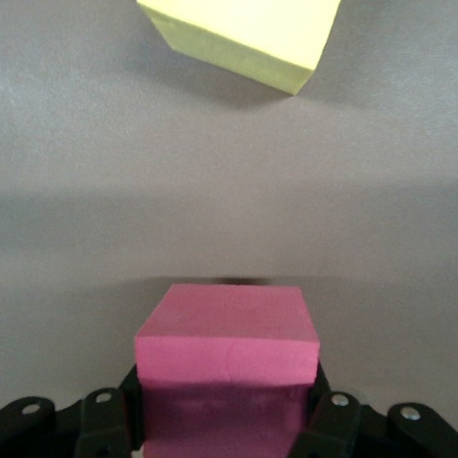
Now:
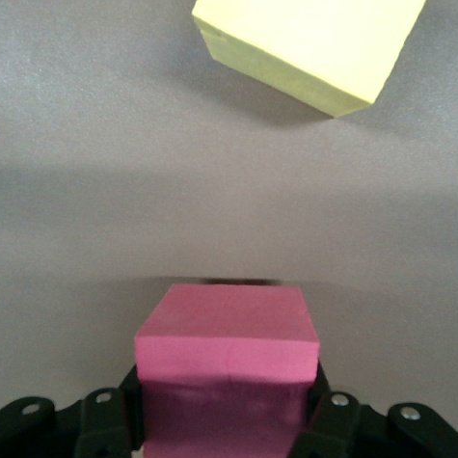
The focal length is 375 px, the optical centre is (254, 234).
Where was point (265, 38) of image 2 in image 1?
[207, 17]
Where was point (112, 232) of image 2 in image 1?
[93, 225]
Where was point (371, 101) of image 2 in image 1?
[313, 68]
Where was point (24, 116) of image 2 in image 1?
[0, 120]
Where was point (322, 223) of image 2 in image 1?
[293, 198]
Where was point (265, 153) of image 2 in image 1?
[232, 135]
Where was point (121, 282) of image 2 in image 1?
[107, 272]
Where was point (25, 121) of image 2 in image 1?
[1, 125]
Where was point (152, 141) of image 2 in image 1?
[123, 133]
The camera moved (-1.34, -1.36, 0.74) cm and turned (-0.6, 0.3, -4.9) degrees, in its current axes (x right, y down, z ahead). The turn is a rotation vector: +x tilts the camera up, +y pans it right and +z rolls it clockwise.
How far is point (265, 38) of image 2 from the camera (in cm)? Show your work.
In image 1: (207, 17)
Lens distortion: small
Corrected for the turn = (207, 17) rotated by (0.6, -0.3, 4.9) degrees = (224, 8)
Disparity in x = 224 - 265 = -41 px
Pixels from centre = 224 - 254 = -30 px
Depth = (focal length * move right - pixels from centre * move ahead) / disparity = (375 * (-1.34) - (-30) * 0.74) / (-41) = (-502.5 - (-22.2)) / (-41) = -480.3 / (-41) = 11.7 cm
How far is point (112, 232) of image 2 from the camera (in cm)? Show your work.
In image 1: (93, 225)
Lens distortion: small
Corrected for the turn = (93, 225) rotated by (0.6, -0.3, 4.9) degrees = (92, 207)
Disparity in y = 207 - 232 = -25 px
Pixels from centre = 207 - 234 = -27 px
Depth = (focal length * move down - pixels from centre * move ahead) / disparity = (375 * (-1.36) - (-27) * 0.74) / (-25) = (-510 - (-19.98)) / (-25) = -490.02 / (-25) = 19.6 cm
